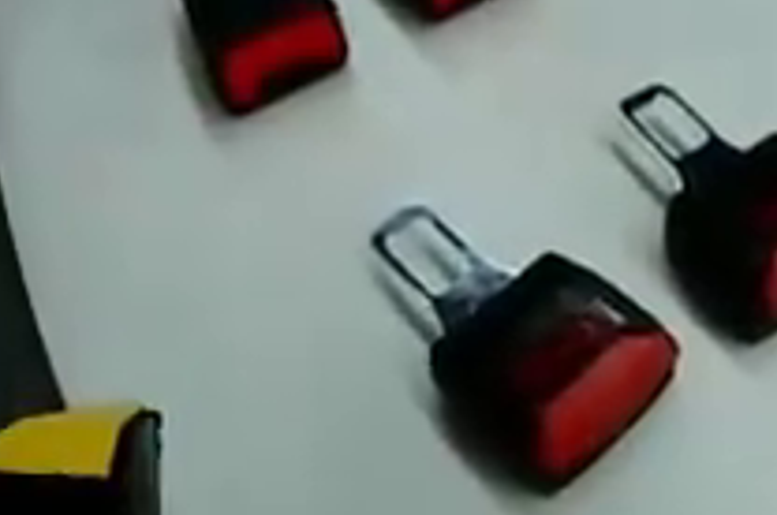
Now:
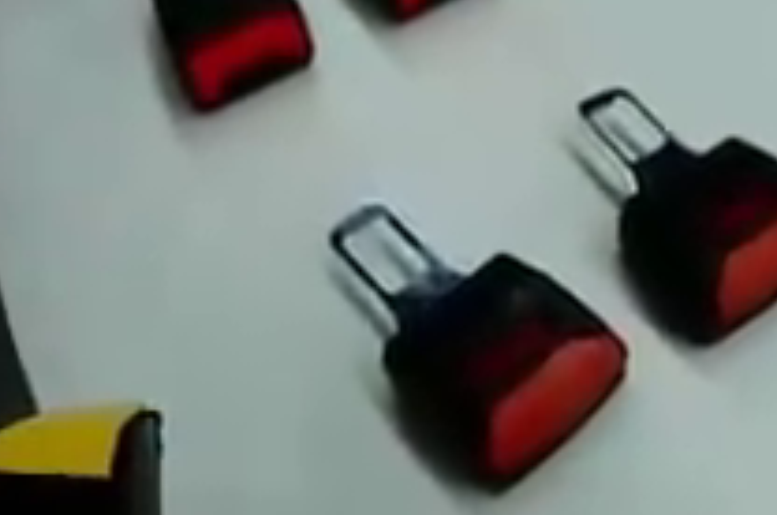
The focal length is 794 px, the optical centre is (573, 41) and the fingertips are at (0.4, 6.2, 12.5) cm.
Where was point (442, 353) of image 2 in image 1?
[489, 355]
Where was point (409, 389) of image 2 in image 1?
[455, 393]
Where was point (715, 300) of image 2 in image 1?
[763, 296]
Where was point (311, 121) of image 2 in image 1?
[349, 122]
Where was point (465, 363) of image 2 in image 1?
[512, 365]
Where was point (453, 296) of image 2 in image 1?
[500, 297]
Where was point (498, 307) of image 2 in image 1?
[546, 307]
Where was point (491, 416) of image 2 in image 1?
[540, 418]
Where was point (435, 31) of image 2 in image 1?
[471, 30]
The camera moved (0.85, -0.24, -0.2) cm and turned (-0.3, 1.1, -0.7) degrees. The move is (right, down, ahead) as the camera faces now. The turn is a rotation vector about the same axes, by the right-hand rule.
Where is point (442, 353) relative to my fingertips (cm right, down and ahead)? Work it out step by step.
Match in image 1: (489, 355)
Lens distortion: too large to triangulate
Depth by eye ≈ 19.0 cm
Right of the camera ≈ -3.4 cm
Down from the camera ≈ 8.0 cm
Offset = (right, down, depth) - fingertips = (-3.4, 8.0, 19.0) - (0.4, 6.2, 12.5) = (-3.8, 1.8, 6.5) cm
Would closing now pinch that exact spot? no
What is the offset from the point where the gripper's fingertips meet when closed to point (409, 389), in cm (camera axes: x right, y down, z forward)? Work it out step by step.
Match in image 1: (455, 393)
Lens distortion: too large to triangulate
Depth by eye ≈ 19.3 cm
Right of the camera ≈ -4.4 cm
Down from the camera ≈ 9.3 cm
Offset = (right, down, depth) - fingertips = (-4.4, 9.3, 19.3) - (0.4, 6.2, 12.5) = (-4.8, 3.1, 6.8) cm
Would closing now pinch that exact spot? no
